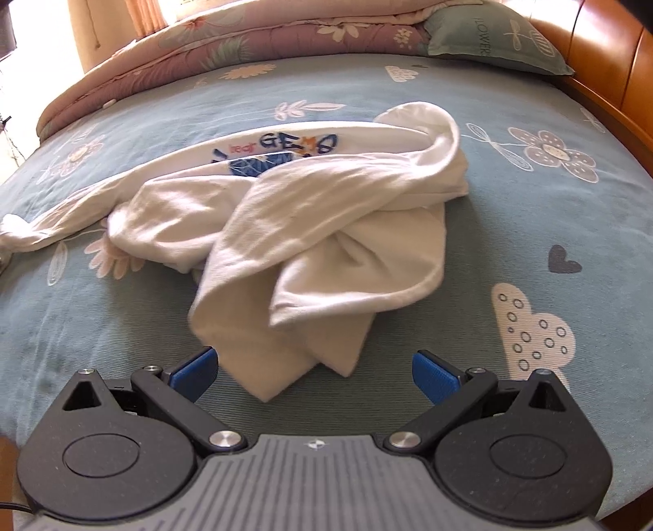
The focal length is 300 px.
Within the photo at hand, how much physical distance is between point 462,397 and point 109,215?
404mm

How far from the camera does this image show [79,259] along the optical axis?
282mm

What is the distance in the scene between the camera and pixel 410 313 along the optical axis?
8.00 inches

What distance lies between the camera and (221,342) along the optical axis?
0.533ft

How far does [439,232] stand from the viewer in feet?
0.663

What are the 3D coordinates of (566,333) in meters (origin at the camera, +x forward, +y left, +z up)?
(0.174, -0.193, -0.040)

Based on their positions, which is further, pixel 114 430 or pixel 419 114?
pixel 419 114

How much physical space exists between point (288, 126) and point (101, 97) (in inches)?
41.80

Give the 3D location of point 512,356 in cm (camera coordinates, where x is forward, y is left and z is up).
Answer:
(17.4, -13.6, -5.2)

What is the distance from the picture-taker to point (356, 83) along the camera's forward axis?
492 mm

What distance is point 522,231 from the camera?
237mm

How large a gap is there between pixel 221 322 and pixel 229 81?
2.270 feet

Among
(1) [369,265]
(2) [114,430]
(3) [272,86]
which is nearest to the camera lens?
(2) [114,430]

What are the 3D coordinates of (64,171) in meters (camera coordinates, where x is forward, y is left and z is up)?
(0.477, 0.567, 0.246)

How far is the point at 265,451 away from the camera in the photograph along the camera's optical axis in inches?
2.14

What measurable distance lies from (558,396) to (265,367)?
147mm

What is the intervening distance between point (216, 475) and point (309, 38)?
0.965 m

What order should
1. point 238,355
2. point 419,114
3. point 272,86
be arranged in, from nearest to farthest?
point 238,355
point 419,114
point 272,86

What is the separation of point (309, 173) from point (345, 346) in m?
0.111

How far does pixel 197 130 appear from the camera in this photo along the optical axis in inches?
17.36

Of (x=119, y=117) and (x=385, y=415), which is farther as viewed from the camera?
(x=119, y=117)

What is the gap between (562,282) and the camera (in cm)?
19.8

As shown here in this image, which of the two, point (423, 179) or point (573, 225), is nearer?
point (423, 179)
